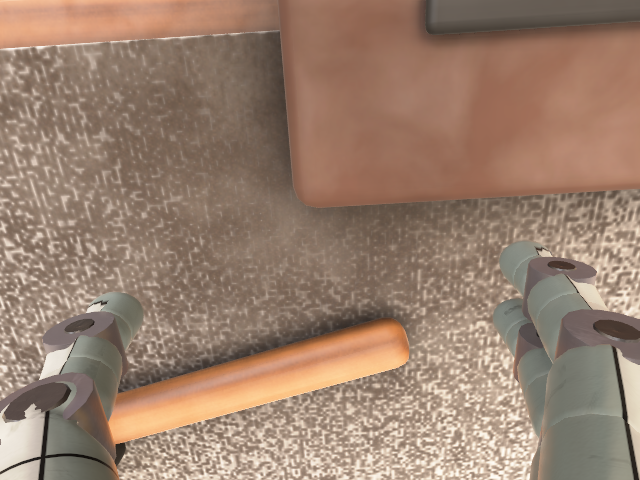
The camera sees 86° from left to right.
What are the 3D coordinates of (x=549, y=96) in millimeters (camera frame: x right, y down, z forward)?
(101, -63, 149)

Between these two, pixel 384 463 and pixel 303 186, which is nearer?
pixel 303 186

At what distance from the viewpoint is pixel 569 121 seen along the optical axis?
6.02 inches

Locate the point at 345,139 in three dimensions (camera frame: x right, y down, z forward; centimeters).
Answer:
(1.2, -4.6, 15.5)

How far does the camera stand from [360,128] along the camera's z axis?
0.153 metres

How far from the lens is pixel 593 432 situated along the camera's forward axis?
1.81 inches

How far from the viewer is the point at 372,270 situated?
0.225 metres

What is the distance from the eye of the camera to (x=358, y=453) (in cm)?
27.6

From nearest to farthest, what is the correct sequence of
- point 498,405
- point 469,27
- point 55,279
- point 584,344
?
1. point 584,344
2. point 469,27
3. point 55,279
4. point 498,405

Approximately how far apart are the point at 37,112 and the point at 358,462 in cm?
33.0

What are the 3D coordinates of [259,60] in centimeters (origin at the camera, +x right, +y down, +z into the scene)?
(-3.3, -9.7, 18.5)

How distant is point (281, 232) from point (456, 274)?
0.119m

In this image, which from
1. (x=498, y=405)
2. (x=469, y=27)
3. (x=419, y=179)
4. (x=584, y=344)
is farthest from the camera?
(x=498, y=405)

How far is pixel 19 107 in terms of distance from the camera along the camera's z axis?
0.192 metres

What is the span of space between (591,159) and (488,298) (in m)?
0.107

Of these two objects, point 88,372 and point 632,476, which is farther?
point 88,372

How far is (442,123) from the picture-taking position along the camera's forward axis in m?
0.153

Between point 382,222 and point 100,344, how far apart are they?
16.1cm

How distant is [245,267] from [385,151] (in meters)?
0.119

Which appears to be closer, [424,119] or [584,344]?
[584,344]

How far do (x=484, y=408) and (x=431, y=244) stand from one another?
0.474 feet

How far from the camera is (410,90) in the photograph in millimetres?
148

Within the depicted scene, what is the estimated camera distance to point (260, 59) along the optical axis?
0.185 m
